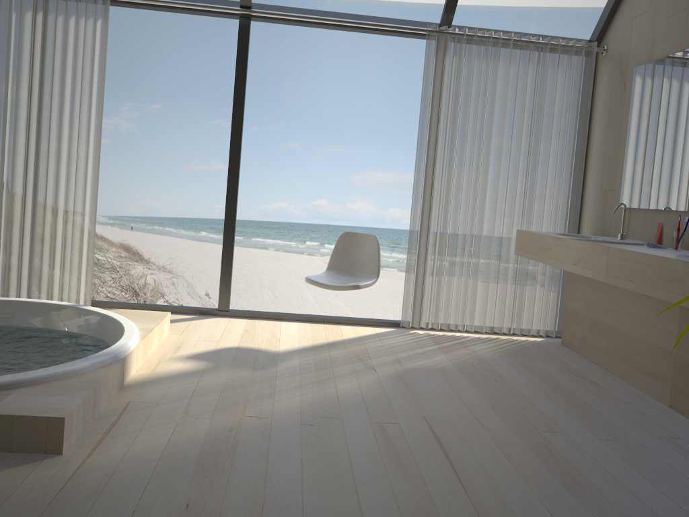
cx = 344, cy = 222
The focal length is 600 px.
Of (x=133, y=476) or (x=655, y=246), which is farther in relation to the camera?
(x=655, y=246)

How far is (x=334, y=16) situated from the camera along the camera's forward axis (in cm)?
407

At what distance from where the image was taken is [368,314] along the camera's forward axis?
14527 millimetres

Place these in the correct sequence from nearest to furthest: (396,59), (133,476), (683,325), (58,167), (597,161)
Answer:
(133,476), (683,325), (58,167), (597,161), (396,59)

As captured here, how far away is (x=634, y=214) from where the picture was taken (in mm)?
3621

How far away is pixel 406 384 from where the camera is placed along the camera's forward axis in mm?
2977

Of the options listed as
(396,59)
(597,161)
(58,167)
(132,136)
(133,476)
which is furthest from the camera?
(396,59)

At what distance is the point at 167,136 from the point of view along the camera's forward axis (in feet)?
44.7

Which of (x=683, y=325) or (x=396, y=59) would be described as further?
(x=396, y=59)

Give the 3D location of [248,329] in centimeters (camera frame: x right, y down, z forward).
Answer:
(-62, 68, 382)

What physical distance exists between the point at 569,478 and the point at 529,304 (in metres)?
2.21

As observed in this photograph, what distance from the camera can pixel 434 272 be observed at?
4.15 meters

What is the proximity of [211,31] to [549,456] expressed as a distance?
13.2 metres

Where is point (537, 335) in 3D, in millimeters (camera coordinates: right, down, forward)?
(1360, 796, 4202)

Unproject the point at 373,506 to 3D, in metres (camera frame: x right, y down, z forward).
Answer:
(0.09, 0.85, 1.78)

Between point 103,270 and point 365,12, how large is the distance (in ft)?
27.9

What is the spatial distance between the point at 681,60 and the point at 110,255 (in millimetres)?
12401

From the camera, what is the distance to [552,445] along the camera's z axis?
2352mm

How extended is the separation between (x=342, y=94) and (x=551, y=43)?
1047 centimetres

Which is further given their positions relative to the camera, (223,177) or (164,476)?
(223,177)

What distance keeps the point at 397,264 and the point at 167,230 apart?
5.48m

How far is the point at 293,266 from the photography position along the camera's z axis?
14464 mm

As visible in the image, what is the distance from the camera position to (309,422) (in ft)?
7.81
